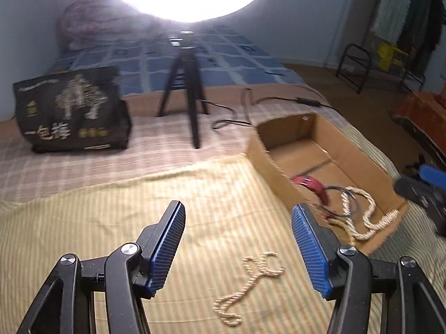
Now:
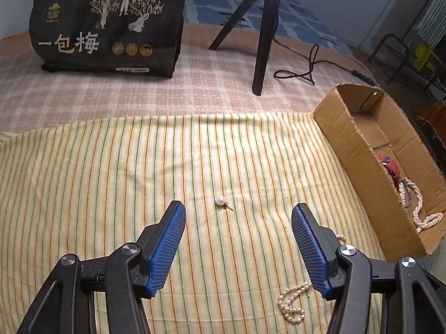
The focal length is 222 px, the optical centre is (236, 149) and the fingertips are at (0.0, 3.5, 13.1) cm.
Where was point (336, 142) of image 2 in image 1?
[264, 174]
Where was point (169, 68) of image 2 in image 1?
[122, 141]
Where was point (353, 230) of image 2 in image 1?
[286, 246]
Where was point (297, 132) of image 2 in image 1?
[227, 173]
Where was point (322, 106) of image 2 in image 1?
[250, 146]
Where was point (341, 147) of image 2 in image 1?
[268, 178]
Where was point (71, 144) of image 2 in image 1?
[61, 207]
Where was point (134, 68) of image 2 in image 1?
[98, 146]
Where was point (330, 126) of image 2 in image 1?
[257, 162]
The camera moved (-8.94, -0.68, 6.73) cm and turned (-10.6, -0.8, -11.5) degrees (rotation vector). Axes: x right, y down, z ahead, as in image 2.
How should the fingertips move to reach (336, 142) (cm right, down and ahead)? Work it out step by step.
Match in image 1: (264, 174)
Lens distortion: too large to triangulate
Depth by eye ≈ 27.8 cm
Right of the camera ≈ 13.5 cm
Down from the camera ≈ -1.0 cm
Offset = (right, down, depth) − fingertips = (13.5, -1.0, 27.8) − (0.0, 3.5, 13.1) = (13.5, -4.5, 14.7) cm
Is that point where the fingertips would close? no
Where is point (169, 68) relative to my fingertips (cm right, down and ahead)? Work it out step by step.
Match in image 1: (122, 141)
Lens distortion: too large to triangulate
Depth by eye ≈ 27.4 cm
Right of the camera ≈ -9.1 cm
Down from the camera ≈ -11.0 cm
Offset = (right, down, depth) − fingertips = (-9.1, -11.0, 27.4) − (0.0, 3.5, 13.1) = (-9.1, -14.5, 14.3) cm
Is that point where the fingertips would close? no
